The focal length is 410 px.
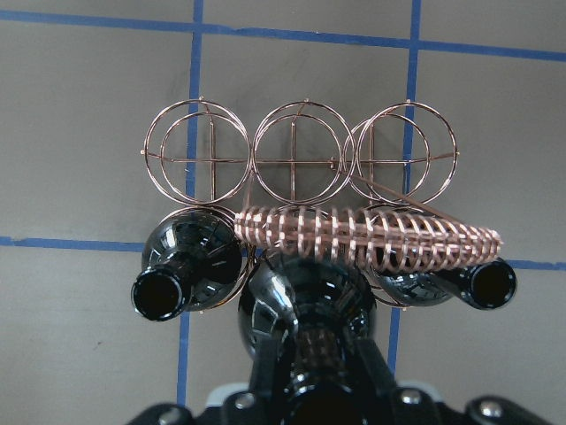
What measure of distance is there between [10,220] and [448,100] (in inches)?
19.48

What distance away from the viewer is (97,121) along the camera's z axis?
0.43m

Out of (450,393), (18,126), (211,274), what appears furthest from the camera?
(450,393)

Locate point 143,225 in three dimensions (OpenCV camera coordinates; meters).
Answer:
(-0.157, 0.017, 0.444)

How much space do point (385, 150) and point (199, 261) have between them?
0.28 meters

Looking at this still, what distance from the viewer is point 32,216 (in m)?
0.44

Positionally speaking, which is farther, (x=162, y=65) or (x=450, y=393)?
(x=450, y=393)

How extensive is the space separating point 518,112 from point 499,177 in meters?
0.08

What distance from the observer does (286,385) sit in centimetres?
12.2

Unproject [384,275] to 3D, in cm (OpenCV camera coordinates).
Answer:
(7.1, 4.9, 30.3)

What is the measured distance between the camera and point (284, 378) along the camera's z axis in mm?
127

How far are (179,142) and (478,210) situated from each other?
34.1 cm

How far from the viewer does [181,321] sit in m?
0.45

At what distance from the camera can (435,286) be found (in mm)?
275

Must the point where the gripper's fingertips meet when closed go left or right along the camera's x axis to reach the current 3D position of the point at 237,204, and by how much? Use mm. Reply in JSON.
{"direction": "left", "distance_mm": 66}

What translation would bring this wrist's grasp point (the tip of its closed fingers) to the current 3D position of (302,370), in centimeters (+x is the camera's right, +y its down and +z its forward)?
(-0.7, -1.1, -3.6)

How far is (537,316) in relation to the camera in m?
0.47

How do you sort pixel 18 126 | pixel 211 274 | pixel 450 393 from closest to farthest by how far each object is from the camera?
pixel 211 274, pixel 18 126, pixel 450 393

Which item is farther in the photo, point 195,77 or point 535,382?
point 535,382

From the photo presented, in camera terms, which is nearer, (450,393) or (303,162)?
(303,162)

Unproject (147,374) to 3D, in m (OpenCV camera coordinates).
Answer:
(-0.158, 0.184, 0.456)

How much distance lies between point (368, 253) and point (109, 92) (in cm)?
39.6

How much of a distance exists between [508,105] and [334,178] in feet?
0.69

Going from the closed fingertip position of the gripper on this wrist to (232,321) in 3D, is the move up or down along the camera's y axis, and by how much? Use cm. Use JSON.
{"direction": "down", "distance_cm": 6.5}

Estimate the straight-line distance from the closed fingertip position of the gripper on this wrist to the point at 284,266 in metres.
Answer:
0.05

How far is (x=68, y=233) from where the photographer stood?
0.44 m

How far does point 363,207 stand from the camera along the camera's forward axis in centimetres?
45.4
